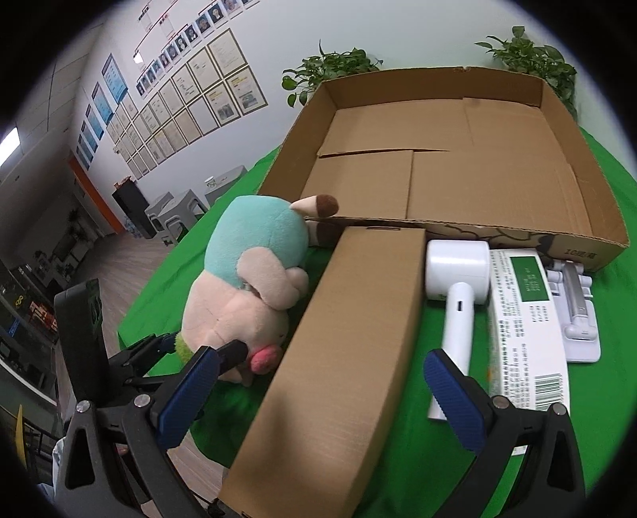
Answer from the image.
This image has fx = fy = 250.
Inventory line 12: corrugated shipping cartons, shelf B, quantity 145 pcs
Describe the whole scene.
Two dark grippers with blue pads reach over a green-covered table holding a plush toy, cardboard boxes and white plastic items. Behind it are leafy plants and a white wall covered with framed certificates and small portraits. A room with grey stools and a wood-look floor stretches away to the left.
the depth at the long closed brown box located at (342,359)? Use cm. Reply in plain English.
It's roughly 14.6 centimeters from the lens.
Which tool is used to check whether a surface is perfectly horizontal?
A spirit level
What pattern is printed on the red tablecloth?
The tablecloth is green, and plain.
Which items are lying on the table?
Plush toy, open cardboard box, long brown box, white hair dryer-like device, white and green box, white plastic device
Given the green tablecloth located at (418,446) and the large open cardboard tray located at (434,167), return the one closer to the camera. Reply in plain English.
The green tablecloth, by the look of it.
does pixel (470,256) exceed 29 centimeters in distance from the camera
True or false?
False.
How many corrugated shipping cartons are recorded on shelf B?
145 pcs
